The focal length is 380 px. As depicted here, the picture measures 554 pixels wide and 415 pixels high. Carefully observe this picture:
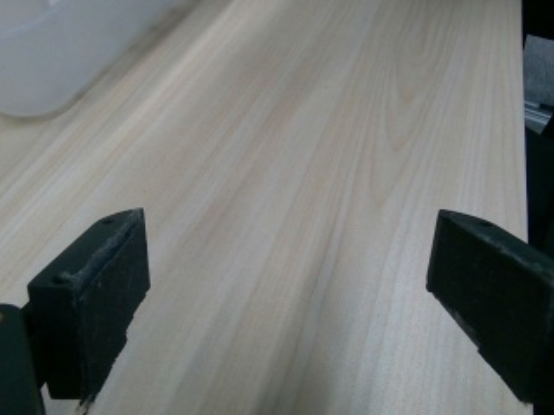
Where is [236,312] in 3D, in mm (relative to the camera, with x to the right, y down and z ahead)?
(-15, 39, 139)

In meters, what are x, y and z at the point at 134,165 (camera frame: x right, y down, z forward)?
(-0.066, -0.020, 0.170)

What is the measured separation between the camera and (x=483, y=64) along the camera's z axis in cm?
25.7

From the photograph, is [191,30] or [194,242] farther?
[191,30]

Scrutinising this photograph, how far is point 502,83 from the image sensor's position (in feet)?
0.811

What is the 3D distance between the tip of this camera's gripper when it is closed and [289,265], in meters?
0.044

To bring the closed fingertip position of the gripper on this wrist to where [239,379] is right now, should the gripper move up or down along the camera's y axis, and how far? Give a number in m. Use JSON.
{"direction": "down", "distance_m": 0.052}

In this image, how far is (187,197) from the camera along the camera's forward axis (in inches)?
6.47

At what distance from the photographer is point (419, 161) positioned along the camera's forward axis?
0.646 ft

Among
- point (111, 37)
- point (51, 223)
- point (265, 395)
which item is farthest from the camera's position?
point (111, 37)

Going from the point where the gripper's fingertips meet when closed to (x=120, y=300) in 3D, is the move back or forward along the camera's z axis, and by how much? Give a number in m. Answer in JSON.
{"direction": "back", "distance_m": 0.037}

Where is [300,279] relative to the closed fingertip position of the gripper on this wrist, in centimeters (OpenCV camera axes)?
(0.5, 2.2, 3.8)

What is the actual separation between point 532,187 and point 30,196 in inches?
12.44

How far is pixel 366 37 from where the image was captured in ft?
0.848

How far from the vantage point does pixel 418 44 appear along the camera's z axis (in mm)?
261

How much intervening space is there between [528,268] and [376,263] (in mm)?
91

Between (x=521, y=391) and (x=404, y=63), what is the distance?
0.725 ft

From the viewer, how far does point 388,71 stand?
23.8 centimetres

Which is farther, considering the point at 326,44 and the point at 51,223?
the point at 326,44

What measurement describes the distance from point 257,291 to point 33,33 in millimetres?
133

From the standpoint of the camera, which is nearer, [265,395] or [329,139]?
[265,395]

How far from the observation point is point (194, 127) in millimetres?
189

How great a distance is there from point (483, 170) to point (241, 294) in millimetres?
143

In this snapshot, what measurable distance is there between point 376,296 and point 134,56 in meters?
0.186

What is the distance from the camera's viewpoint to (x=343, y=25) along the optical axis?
263mm

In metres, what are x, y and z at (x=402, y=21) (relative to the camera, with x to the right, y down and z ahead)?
(0.091, -0.135, 0.277)

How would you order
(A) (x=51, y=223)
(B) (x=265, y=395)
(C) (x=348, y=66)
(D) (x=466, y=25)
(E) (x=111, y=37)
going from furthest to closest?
1. (D) (x=466, y=25)
2. (C) (x=348, y=66)
3. (E) (x=111, y=37)
4. (A) (x=51, y=223)
5. (B) (x=265, y=395)
